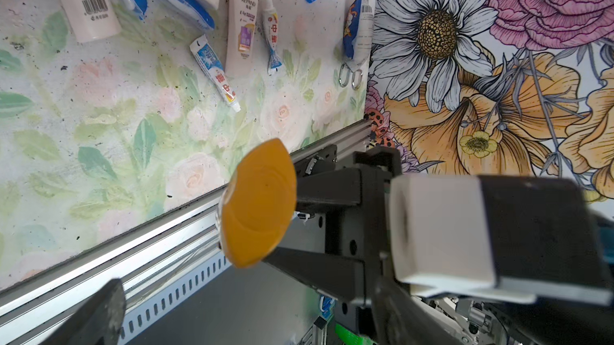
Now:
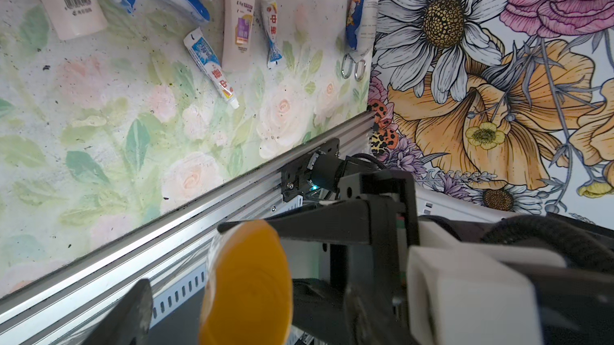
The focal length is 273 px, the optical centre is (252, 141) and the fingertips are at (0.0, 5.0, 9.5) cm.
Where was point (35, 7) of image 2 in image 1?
[56, 13]
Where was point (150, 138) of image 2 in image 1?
[156, 138]
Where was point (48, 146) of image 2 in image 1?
[62, 141]
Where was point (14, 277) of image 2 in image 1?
[26, 265]
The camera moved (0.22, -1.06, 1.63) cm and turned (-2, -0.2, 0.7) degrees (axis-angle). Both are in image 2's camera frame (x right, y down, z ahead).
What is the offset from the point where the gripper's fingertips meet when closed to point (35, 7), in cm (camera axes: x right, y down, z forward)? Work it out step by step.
Match in image 1: (56, 13)
Lens distortion: small, but non-square pixels can throw off triangulation
Estimated depth ≈ 21.0 cm
Right of the camera ≈ -16.7 cm
Down from the camera ≈ -9.6 cm
From the fingertips = (right, down, depth) − fingertips = (-16.7, -9.6, 21.0) − (0.0, 5.0, 9.5) = (-16.7, -14.6, 11.5) cm
If I closed now, would that point be between the fingertips? no
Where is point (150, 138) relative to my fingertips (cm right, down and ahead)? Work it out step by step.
Match in image 1: (156, 138)
Lens distortion: small
Corrected for the turn = (156, 138) rotated by (2, 0.2, -0.7) degrees = (157, 130)
Shift in y = 130 − 138 = -8 px, too small to triangulate
Estimated depth ≈ 30.0 cm
Right of the camera = (x − centre x) × depth ÷ focal length = (150 − 252) × 30.0 ÷ 273 = -11.2 cm
Down from the camera = (y − centre y) × depth ÷ focal length = (138 − 141) × 30.0 ÷ 273 = -0.3 cm
From the fingertips = (right, down, depth) − fingertips = (-11.2, -0.3, 30.0) − (0.0, 5.0, 9.5) = (-11.2, -5.3, 20.5) cm
If I closed now, would that point be between the fingertips? no
